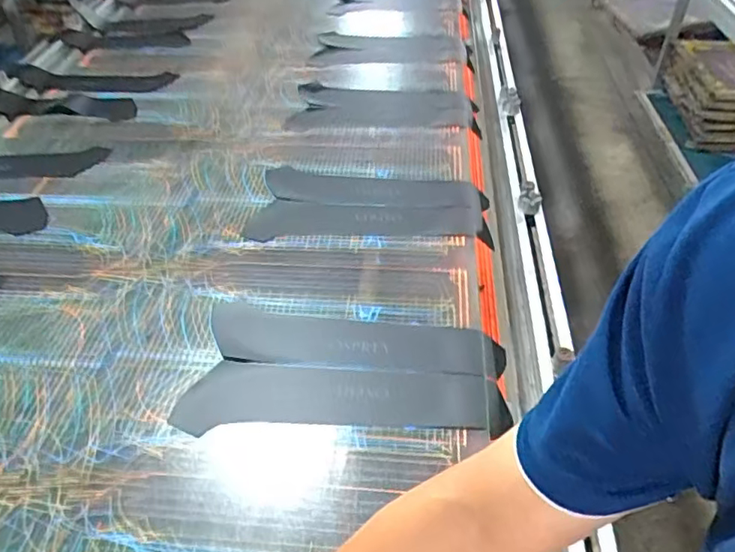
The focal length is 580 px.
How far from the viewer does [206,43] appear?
2.157m

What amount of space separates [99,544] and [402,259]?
1.946 ft

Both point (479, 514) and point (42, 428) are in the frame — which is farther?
point (42, 428)

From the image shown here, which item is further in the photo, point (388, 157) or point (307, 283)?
point (388, 157)

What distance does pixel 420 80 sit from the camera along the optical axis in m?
1.466

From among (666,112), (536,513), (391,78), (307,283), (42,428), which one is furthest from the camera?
(666,112)

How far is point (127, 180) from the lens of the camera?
134.5 centimetres

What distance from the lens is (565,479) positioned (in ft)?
1.057

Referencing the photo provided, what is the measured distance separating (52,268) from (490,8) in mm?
1127

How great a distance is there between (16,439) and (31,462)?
4.8 centimetres

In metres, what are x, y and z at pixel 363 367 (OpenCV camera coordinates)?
(-0.006, 0.131, 0.833)

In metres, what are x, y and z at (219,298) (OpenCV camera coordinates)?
(-0.244, 0.036, 0.953)

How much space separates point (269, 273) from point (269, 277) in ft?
0.037

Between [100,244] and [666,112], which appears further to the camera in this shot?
[666,112]

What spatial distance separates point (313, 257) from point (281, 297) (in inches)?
4.34

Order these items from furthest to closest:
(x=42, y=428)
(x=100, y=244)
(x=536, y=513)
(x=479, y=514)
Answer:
1. (x=100, y=244)
2. (x=42, y=428)
3. (x=479, y=514)
4. (x=536, y=513)

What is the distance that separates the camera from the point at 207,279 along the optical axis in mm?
1005

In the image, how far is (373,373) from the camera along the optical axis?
823 mm

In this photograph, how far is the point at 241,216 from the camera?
1.115 m

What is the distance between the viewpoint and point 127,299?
971 mm

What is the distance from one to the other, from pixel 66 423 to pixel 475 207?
74.7 centimetres

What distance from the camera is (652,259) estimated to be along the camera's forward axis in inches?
10.51

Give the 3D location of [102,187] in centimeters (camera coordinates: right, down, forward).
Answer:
(-62.5, -20.9, 136.4)
